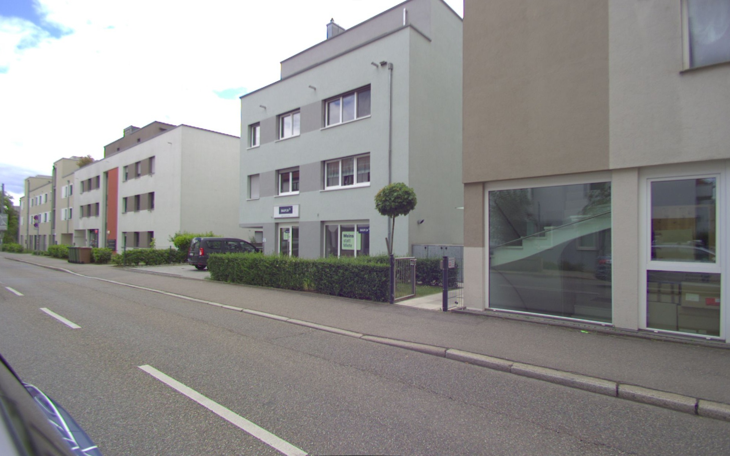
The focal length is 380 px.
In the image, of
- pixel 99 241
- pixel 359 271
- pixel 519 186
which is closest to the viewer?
pixel 519 186

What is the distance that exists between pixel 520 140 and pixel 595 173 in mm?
1361

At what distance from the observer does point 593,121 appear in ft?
20.9

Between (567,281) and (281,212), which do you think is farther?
(281,212)

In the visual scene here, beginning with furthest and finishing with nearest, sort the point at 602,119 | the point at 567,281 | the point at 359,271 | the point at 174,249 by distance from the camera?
1. the point at 174,249
2. the point at 359,271
3. the point at 567,281
4. the point at 602,119

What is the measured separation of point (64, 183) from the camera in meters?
49.8

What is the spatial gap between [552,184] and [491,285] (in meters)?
2.19

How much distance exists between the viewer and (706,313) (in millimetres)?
5502

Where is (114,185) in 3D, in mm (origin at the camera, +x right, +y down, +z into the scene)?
(-23336, -3807, 36159)

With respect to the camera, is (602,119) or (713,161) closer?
(713,161)

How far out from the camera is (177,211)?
88.0 feet

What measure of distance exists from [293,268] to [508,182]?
20.4 feet

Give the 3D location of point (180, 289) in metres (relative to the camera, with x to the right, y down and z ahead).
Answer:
(-5.75, 1.97, 12.19)

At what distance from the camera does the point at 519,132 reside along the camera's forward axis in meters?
7.07

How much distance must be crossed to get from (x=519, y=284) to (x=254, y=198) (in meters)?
15.7

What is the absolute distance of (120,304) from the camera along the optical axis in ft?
31.0

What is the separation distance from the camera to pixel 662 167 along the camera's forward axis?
5858mm

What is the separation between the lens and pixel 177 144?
27138 millimetres

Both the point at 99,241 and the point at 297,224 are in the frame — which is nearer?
the point at 297,224

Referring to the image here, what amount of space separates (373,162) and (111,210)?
3257cm

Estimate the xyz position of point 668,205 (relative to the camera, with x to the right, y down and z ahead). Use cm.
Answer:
(485, -33, 594)

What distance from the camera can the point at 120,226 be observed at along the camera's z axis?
34704mm

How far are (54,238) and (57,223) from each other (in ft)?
10.1
